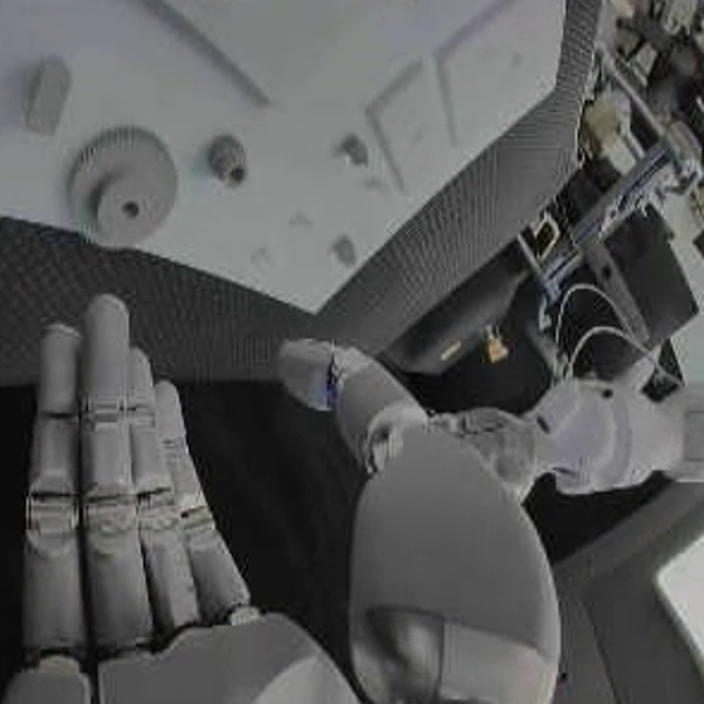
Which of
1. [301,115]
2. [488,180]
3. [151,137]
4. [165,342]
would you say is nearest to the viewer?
[151,137]

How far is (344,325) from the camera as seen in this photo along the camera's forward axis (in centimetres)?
53.4

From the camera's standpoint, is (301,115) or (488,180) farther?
(488,180)

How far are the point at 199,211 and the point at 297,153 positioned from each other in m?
0.075

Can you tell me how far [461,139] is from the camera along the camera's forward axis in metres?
0.309

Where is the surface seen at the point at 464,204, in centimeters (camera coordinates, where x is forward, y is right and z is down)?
(43.9, 16.0, -16.5)

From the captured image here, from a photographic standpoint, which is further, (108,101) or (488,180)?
(488,180)

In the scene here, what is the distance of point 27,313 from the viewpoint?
5.63 inches

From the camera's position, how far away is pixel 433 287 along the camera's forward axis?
64.4 cm

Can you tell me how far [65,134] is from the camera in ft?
0.335

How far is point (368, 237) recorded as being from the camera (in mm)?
363

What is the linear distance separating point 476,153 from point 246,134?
27.7 cm

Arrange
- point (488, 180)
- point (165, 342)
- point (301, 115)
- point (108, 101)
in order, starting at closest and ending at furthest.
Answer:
point (108, 101), point (301, 115), point (165, 342), point (488, 180)

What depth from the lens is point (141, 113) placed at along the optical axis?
126 millimetres

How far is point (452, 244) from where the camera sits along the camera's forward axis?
0.531 metres

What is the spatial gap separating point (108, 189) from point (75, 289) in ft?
0.285

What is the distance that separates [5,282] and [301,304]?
304 mm

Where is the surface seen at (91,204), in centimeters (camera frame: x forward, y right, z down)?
(12.7, -12.8, -7.1)

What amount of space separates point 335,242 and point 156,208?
20.2 cm

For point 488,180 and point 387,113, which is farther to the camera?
point 488,180

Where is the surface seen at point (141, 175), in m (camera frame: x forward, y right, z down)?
(0.137, -0.101, -0.080)

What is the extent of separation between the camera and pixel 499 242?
2.171ft

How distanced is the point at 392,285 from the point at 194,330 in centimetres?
32.1
